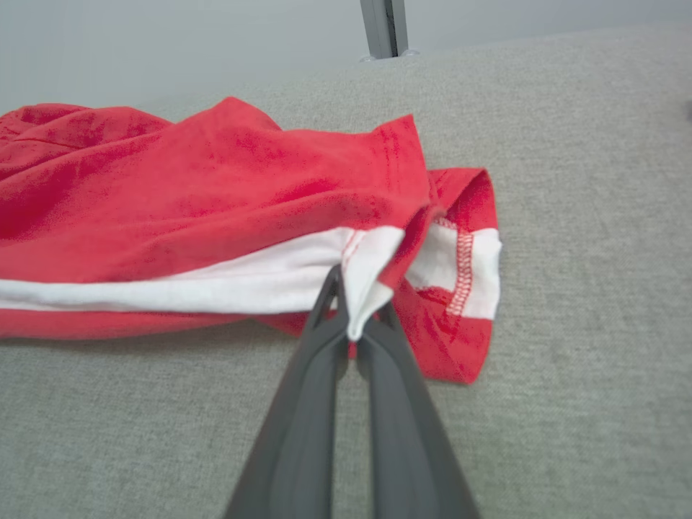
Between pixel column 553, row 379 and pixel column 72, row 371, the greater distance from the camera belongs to pixel column 72, row 371.
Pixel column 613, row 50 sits 23.8 centimetres from the camera.
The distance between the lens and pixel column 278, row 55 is 60.4 centimetres.
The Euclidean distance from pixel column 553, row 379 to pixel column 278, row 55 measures 65.5 centimetres.
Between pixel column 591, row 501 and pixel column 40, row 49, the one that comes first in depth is pixel column 591, row 501.
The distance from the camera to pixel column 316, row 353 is 7.4 centimetres.
